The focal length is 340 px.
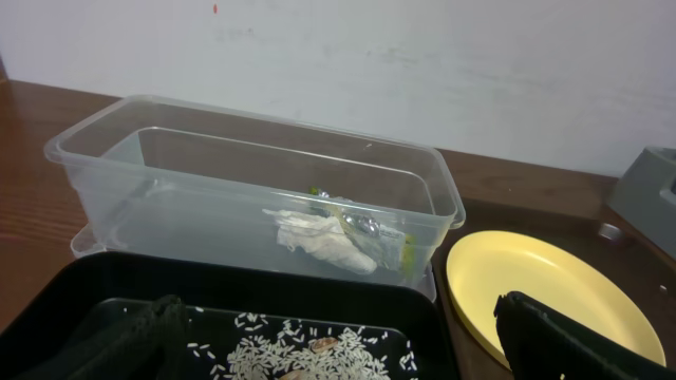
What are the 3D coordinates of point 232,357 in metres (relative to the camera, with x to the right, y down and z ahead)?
(-0.075, 0.116, 0.238)

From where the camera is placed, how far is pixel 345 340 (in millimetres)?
264

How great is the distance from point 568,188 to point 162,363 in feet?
2.13

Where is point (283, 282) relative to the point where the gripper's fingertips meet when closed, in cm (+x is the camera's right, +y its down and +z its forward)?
(-4.3, 3.6, 16.6)

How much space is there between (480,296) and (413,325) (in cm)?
9.3

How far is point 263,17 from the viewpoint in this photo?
0.51 metres

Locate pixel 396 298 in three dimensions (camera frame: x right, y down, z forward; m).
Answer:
(0.043, 0.084, 0.267)

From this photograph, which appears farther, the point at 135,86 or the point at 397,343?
the point at 135,86

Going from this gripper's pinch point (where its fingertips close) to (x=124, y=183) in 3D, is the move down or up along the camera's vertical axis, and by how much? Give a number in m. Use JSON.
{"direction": "up", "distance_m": 0.039}

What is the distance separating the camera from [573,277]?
0.36 metres

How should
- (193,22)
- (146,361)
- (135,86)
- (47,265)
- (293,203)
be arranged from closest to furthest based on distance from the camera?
(146,361) < (293,203) < (47,265) < (193,22) < (135,86)

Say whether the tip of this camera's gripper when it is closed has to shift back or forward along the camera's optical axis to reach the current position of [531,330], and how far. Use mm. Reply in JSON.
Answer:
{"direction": "back", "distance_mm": 22}

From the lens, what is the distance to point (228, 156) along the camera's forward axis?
0.38 meters

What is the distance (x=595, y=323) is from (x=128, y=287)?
407mm

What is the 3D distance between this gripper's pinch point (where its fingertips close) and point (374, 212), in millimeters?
159

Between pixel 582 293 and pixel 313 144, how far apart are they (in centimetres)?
31.6

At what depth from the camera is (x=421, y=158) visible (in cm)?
35.2

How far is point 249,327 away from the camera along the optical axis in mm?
259

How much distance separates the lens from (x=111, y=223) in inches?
11.07

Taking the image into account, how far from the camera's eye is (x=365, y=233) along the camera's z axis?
26.8 cm

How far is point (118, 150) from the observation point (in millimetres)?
313

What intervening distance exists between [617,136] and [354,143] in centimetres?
53.5

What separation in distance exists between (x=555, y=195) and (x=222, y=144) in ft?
1.65

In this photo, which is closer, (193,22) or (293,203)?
(293,203)

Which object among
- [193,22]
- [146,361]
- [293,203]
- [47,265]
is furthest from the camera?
[193,22]

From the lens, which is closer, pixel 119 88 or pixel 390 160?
pixel 390 160

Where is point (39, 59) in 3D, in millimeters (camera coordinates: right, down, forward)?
(-492, -214, 555)
